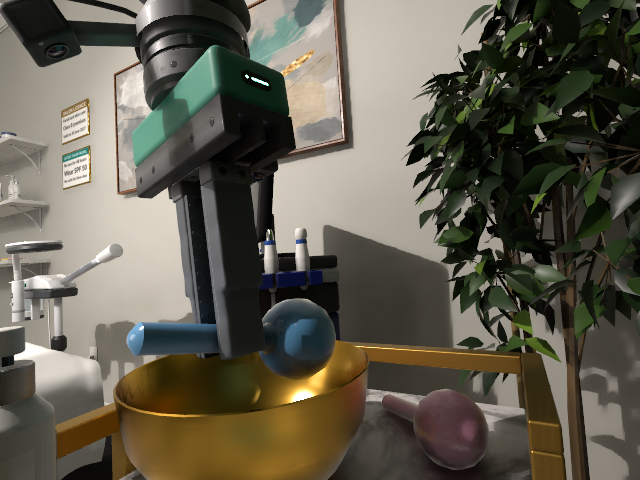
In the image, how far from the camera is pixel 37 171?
2.327 m

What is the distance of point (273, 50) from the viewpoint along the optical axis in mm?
1384

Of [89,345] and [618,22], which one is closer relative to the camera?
[618,22]

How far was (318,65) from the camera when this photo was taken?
128.5cm

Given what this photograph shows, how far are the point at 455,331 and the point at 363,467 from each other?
2.941ft

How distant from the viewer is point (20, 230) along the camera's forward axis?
7.955ft

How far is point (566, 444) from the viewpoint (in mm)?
936

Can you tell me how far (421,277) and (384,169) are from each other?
1.245 feet

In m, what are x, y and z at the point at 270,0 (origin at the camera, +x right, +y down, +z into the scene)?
(-0.196, -0.950, 1.396)

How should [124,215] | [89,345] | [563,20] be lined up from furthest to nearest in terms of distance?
1. [89,345]
2. [124,215]
3. [563,20]

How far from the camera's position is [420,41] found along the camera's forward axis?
3.743ft

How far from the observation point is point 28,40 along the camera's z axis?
17.1 centimetres

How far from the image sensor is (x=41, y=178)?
230.0 centimetres

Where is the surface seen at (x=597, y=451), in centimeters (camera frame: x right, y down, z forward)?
(71.3, 54.4, 90.5)

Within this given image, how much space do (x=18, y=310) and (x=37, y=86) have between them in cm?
173.2

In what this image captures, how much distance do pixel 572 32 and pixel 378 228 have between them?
80.0cm

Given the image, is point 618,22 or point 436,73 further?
point 436,73

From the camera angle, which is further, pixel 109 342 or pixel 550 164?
pixel 109 342

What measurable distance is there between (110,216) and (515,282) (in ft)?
6.573

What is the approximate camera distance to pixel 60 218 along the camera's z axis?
2.178 meters

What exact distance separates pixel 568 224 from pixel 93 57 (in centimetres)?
247.8

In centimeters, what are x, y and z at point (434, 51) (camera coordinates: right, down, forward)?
(36.4, -59.9, 111.9)

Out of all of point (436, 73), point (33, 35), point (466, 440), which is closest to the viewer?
point (33, 35)
